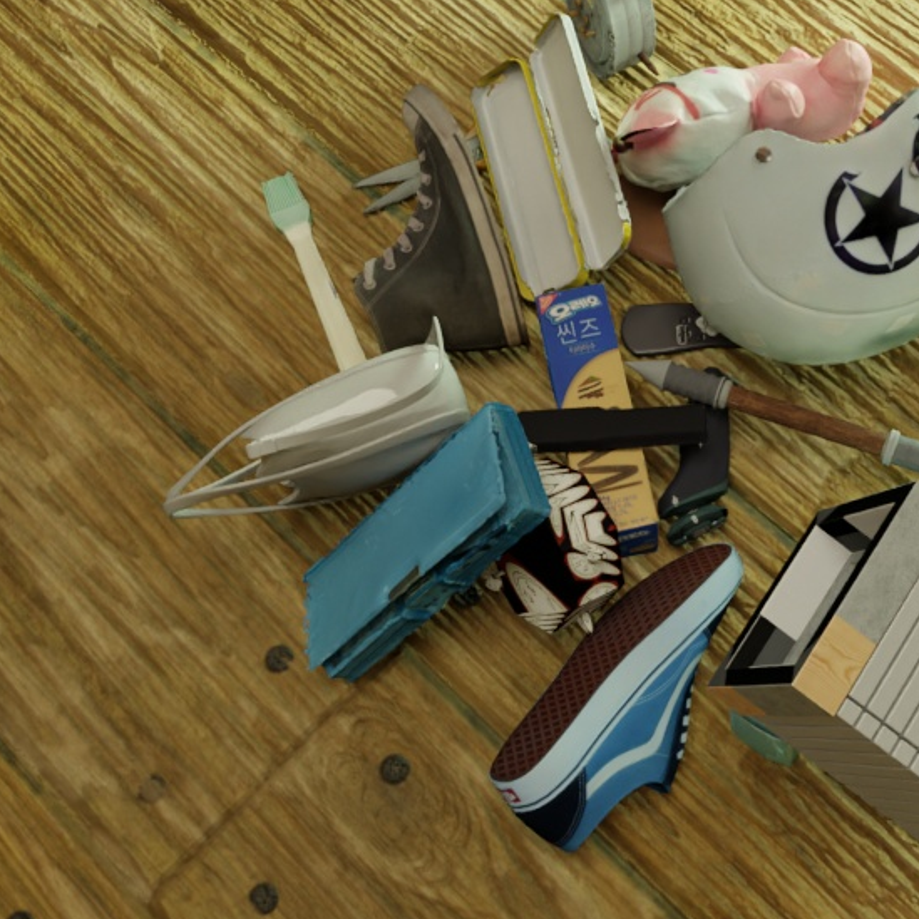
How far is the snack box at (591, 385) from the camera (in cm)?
114.4
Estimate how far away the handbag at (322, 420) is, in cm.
107.4
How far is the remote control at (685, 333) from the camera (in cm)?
119.6
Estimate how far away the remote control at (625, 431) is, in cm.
110.0
